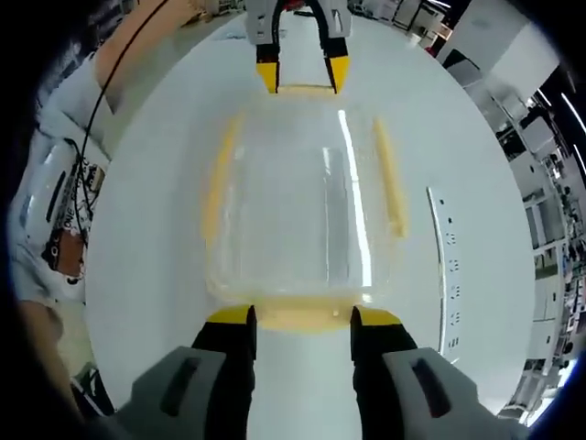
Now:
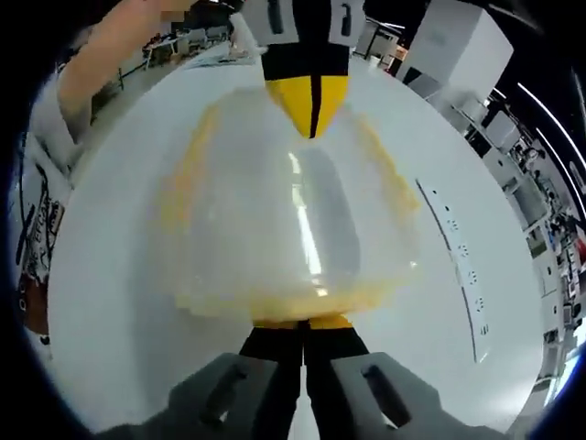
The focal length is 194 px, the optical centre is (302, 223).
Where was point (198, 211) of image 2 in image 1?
[222, 205]
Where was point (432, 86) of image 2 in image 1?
[473, 74]
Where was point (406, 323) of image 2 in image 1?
hidden
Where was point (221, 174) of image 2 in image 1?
[243, 171]
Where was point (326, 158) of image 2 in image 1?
[341, 158]
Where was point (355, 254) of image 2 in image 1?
[347, 255]
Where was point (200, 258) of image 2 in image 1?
[223, 245]
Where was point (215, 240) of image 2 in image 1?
[235, 232]
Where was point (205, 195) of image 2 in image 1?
[229, 191]
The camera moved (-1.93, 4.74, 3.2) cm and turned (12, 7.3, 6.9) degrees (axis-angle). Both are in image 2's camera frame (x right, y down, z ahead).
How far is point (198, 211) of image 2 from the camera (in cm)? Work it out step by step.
Same point in image 1: (222, 205)
Lens distortion: too large to triangulate
Depth by eye ≈ 16.8 cm
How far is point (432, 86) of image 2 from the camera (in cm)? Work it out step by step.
Same point in image 1: (473, 74)
Lens distortion: too large to triangulate
Depth by eye ≈ 93.6 cm
